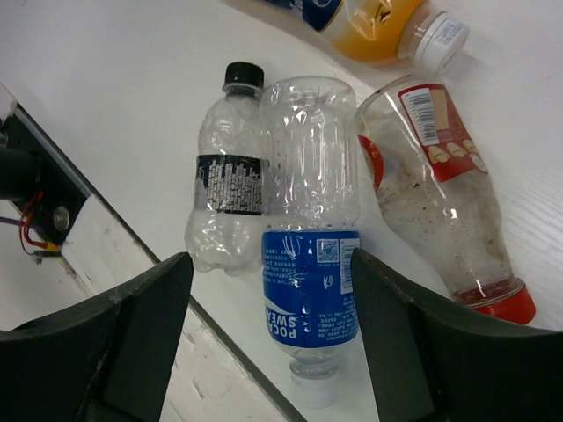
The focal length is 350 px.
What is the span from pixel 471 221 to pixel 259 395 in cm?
21.1

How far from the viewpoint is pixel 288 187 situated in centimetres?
22.6

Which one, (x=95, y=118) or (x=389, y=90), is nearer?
(x=389, y=90)

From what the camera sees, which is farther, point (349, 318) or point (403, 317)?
point (349, 318)

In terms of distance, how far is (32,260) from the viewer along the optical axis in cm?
45.0

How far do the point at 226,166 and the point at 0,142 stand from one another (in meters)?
0.40

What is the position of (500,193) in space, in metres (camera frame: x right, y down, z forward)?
(0.133, -0.012, 0.211)

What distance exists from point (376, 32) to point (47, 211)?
0.41m

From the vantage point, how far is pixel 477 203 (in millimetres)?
179

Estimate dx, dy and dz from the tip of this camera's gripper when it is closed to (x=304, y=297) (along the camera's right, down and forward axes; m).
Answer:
(0.018, 0.029, 0.053)

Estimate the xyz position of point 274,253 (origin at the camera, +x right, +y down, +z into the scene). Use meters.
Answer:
(-0.005, 0.024, 0.213)

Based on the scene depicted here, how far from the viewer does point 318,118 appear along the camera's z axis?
0.719 feet

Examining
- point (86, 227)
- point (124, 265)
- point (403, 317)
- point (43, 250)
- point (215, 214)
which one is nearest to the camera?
point (403, 317)

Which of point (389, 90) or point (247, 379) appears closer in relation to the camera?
point (389, 90)

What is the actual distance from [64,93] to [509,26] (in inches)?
17.87

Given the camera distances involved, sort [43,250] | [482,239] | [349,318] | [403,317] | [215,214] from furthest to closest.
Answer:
1. [43,250]
2. [215,214]
3. [349,318]
4. [482,239]
5. [403,317]

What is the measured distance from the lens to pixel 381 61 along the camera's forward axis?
0.723ft

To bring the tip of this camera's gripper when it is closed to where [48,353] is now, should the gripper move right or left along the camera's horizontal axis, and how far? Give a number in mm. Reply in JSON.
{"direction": "left", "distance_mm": 35}

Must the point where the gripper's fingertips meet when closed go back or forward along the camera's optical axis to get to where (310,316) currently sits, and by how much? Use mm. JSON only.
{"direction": "forward", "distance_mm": 52}

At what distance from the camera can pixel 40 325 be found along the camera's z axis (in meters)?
0.07

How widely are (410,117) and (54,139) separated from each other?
42.2 centimetres

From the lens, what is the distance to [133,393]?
3.60 inches

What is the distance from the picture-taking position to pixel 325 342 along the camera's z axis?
0.20 metres

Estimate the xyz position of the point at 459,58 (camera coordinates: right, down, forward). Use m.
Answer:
(0.114, -0.101, 0.223)

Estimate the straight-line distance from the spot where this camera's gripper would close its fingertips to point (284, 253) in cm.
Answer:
5.9

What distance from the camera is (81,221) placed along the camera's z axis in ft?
1.29

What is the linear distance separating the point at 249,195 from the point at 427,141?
119mm
